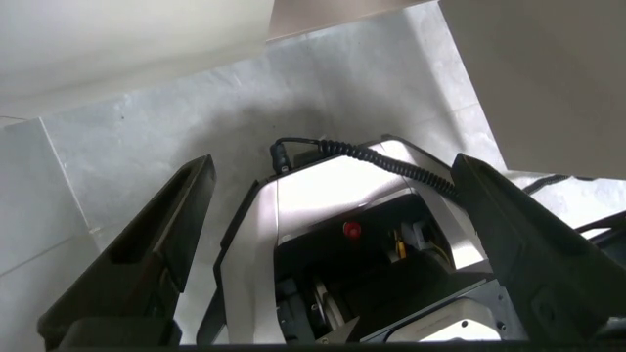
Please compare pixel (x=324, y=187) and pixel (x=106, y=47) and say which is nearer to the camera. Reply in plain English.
Pixel (x=106, y=47), I think.

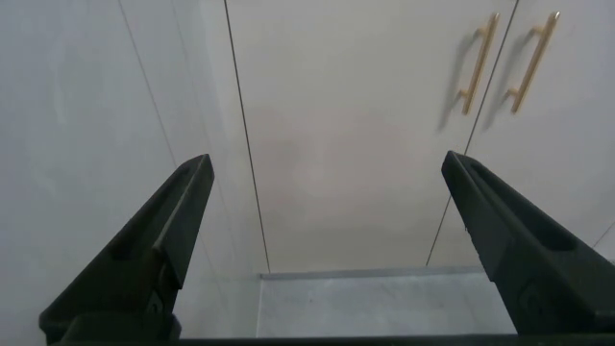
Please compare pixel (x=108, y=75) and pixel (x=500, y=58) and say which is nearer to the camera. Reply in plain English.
Pixel (x=108, y=75), I think.

